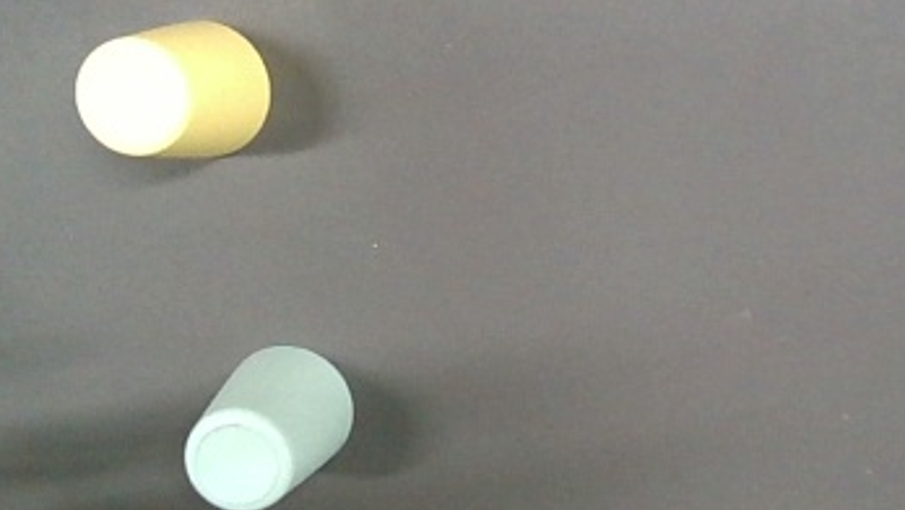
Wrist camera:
open gripper how much for the yellow cup located at column 175, row 92?
Options: 32mm | 66mm

66mm

how long is the thing, the yellow cup located at column 175, row 92
Options: 100mm | 207mm | 23mm | 49mm

100mm

How far from the camera would you say the yellow cup located at column 175, row 92 is?
Options: 318mm | 212mm | 476mm | 141mm

476mm

